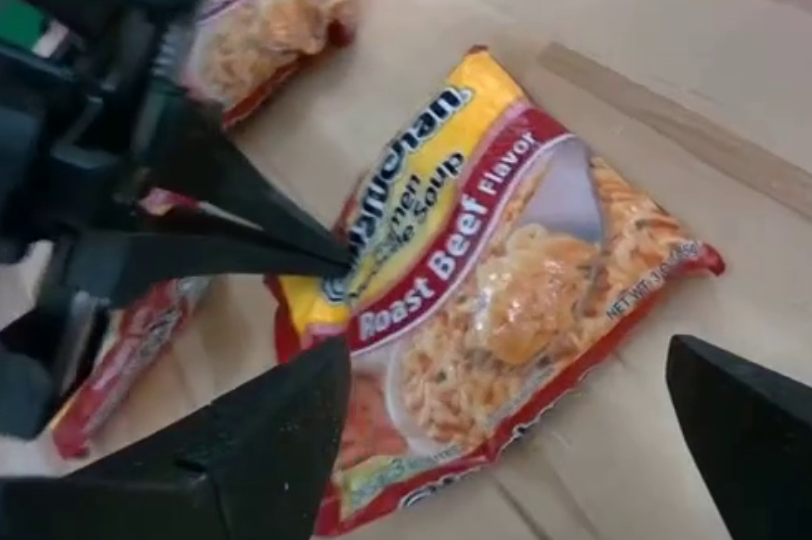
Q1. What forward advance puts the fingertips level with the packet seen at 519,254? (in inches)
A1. The fingertips would come level with the packet seen at 519,254 after a forward move of 2.0 in.

